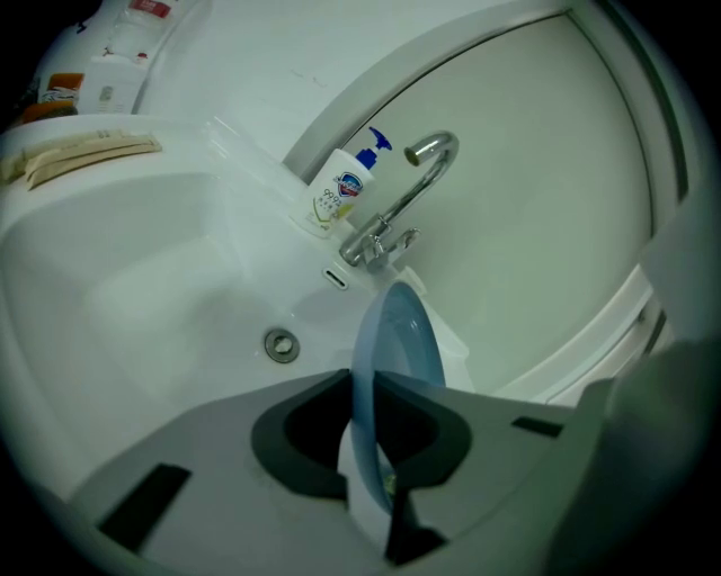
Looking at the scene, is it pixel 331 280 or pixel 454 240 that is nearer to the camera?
pixel 331 280

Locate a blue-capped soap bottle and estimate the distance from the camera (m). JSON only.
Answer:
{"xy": [345, 189], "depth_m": 0.241}

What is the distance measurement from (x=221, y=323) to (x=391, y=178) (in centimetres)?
52.8

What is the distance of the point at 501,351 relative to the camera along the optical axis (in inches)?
26.14

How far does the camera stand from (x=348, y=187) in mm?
240

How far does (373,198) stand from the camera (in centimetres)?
46.3

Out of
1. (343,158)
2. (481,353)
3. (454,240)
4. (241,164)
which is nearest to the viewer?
(343,158)

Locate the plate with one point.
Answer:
[395, 336]

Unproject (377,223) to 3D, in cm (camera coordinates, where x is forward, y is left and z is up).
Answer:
(29.3, -3.5, 11.7)

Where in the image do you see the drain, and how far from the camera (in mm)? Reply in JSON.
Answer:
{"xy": [281, 343], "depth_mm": 274}

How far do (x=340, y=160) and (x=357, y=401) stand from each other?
286 mm

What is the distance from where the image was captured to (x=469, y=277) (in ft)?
1.762

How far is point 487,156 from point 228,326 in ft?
2.483

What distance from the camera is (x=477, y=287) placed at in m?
0.549

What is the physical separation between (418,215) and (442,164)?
0.274 m

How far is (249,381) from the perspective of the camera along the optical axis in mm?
207

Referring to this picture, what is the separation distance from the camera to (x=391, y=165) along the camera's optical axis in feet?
1.366

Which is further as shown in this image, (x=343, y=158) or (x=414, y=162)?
(x=343, y=158)

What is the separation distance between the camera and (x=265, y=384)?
0.725 ft

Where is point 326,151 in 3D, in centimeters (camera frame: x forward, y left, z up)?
(37.8, 8.7, 36.9)
